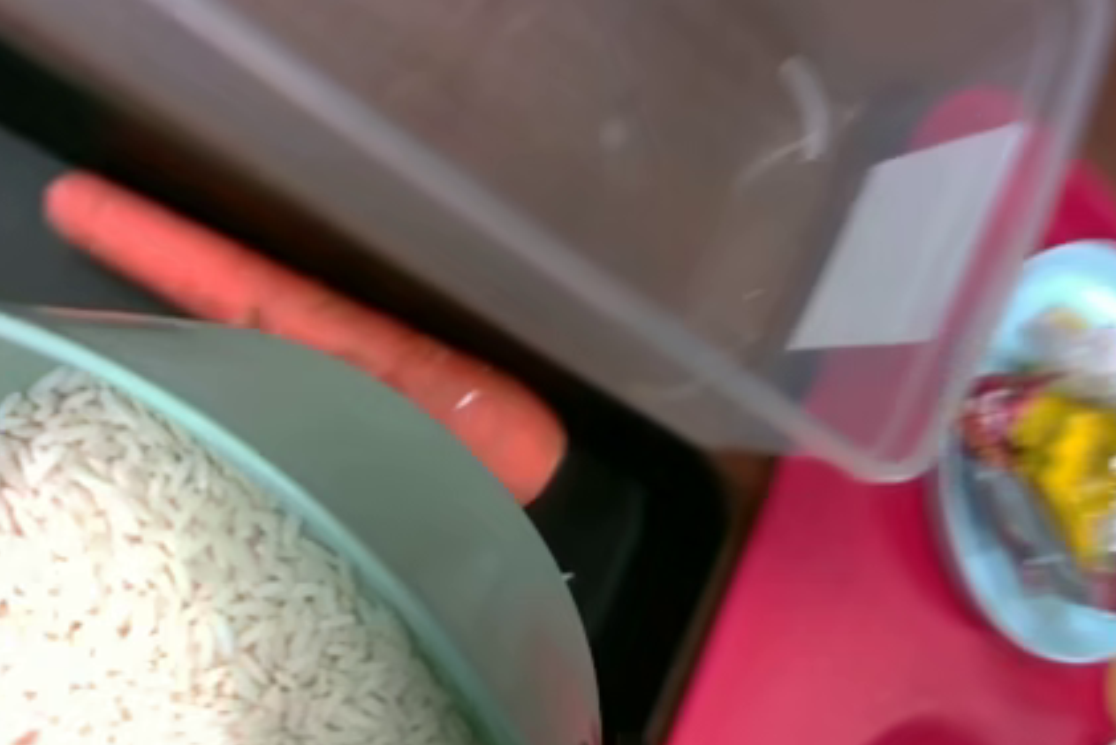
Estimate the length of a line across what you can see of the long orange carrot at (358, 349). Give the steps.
Actual span ≈ 14.6 cm
Edge pixels: (60, 180), (557, 463)
Apparent span = sqrt((557 - 60)^2 + (463 - 180)^2) = 572 px
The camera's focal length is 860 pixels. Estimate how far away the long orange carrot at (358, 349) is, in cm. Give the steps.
Depth = focal length * actual span / apparent span = 860 * 14.6 / 572 = 22.0 cm
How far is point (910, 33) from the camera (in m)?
0.30
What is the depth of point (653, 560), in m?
0.29
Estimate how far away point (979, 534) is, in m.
0.35
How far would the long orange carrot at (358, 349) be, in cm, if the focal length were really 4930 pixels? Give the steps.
Depth = focal length * actual span / apparent span = 4930 * 14.6 / 572 = 125.8 cm
